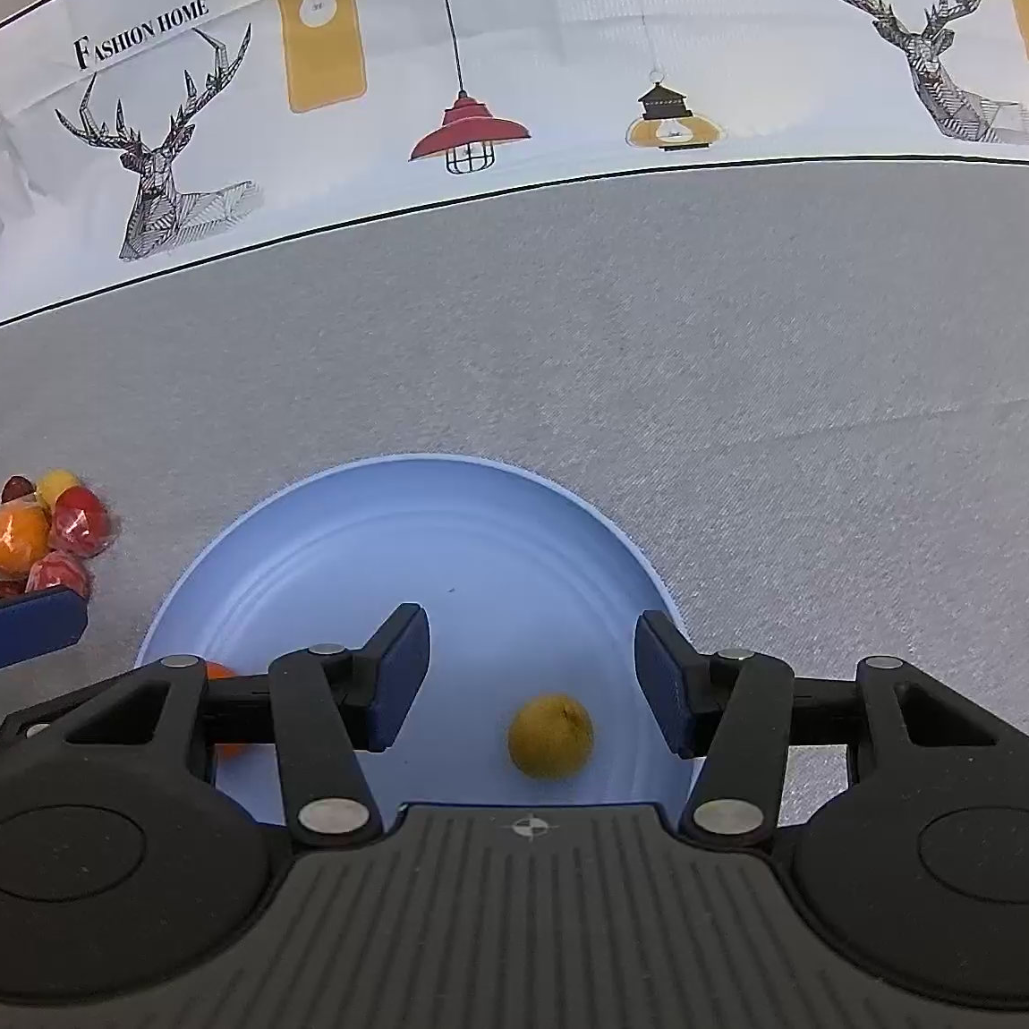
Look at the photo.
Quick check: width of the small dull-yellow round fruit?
Approx. 2.7 centimeters.
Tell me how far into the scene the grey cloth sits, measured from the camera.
Approx. 26.5 centimeters.
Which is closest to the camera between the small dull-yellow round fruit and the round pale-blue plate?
The small dull-yellow round fruit.
